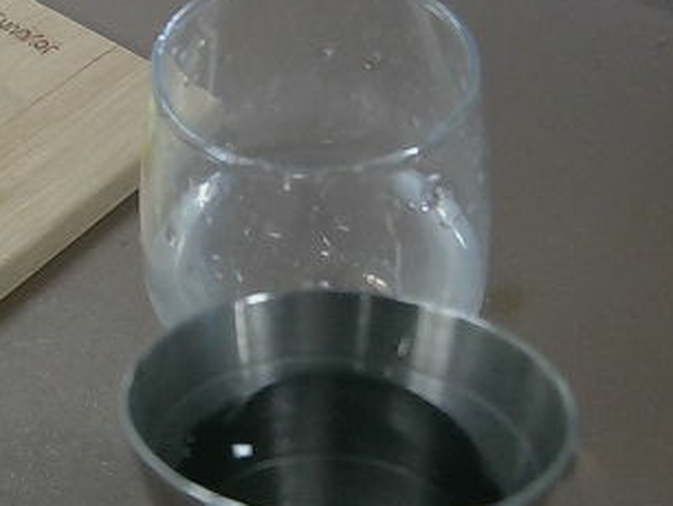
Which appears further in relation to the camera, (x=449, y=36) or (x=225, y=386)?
(x=449, y=36)

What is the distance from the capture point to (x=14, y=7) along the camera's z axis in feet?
1.635

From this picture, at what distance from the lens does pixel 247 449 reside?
0.565 feet

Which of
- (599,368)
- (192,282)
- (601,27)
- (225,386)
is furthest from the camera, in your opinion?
(601,27)

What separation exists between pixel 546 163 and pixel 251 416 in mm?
308

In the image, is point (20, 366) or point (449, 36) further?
point (20, 366)

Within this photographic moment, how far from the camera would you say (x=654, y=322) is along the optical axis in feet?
1.315

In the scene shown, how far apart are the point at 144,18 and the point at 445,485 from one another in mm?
401

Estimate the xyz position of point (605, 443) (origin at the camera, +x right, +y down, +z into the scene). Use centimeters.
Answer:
(9.2, 6.5, 36.6)

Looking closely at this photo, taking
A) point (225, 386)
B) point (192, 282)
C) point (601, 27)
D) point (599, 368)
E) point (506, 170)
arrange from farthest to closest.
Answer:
point (601, 27) → point (506, 170) → point (599, 368) → point (192, 282) → point (225, 386)

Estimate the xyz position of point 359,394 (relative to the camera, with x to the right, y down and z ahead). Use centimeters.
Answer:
(0.4, 2.4, 17.8)

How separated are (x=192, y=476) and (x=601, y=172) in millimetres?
325

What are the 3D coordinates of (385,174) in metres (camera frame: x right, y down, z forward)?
(0.009, -0.014, 0.185)

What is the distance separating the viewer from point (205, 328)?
6.76 inches

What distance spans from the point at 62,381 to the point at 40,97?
147mm

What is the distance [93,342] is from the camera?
387mm

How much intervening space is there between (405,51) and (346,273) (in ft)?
0.165

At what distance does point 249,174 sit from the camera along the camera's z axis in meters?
0.186

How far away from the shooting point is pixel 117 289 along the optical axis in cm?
40.4

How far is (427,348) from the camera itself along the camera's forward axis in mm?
177

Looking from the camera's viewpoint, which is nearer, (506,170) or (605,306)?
(605,306)

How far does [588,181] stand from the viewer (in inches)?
17.68

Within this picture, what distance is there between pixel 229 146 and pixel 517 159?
269 mm
